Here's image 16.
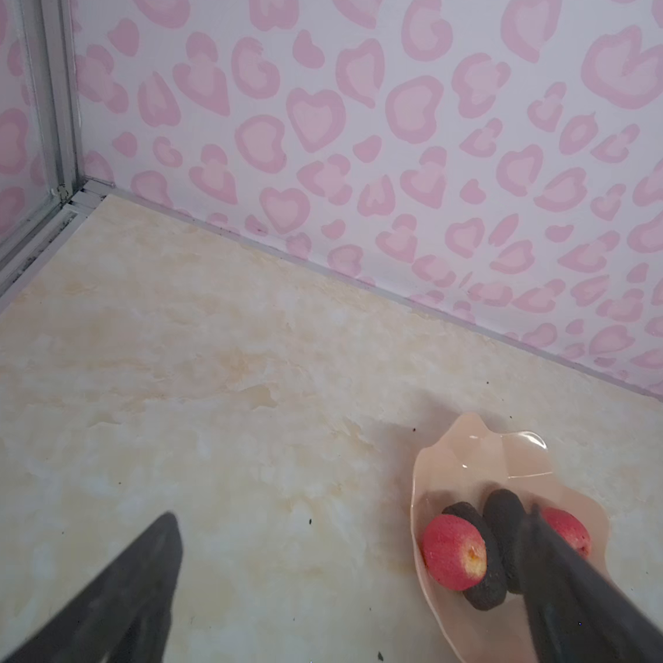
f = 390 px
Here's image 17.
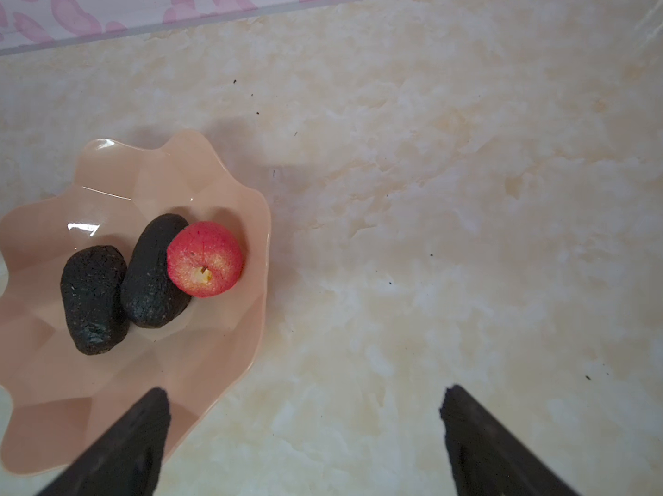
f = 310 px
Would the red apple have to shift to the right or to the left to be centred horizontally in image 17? right
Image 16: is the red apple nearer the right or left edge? right
